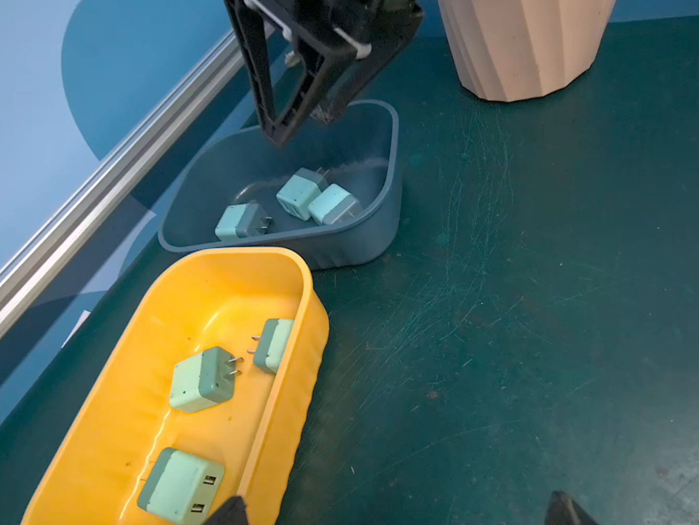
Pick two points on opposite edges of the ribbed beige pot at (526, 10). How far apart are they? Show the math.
Physical size ≈ 14.9 cm
Edge pixels: (445, 28), (604, 28)
Size in the image = 604 − 445 = 159 px
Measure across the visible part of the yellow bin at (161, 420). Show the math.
Physical size ≈ 15.4 cm
Edge pixels: (86, 399), (293, 458)
Size in the image = √((293 − 86)² + (458 − 399)²) = 215 px
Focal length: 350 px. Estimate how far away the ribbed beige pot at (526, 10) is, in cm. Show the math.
Distance from the camera = focal length × physical size ÷ size in the image = 350 × 14.9 ÷ 159 = 32.8 cm
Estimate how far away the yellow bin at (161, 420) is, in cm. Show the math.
Distance from the camera = focal length × physical size ÷ size in the image = 350 × 15.4 ÷ 215 = 25.1 cm
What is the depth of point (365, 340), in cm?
29.0
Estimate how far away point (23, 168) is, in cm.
35.8
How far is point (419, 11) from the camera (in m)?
0.194
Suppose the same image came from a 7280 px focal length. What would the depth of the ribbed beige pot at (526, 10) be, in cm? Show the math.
Distance from the camera = focal length × physical size ÷ size in the image = 7280 × 14.9 ÷ 159 = 682.2 cm
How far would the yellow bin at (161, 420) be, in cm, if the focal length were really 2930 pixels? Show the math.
Distance from the camera = focal length × physical size ÷ size in the image = 2930 × 15.4 ÷ 215 = 209.9 cm
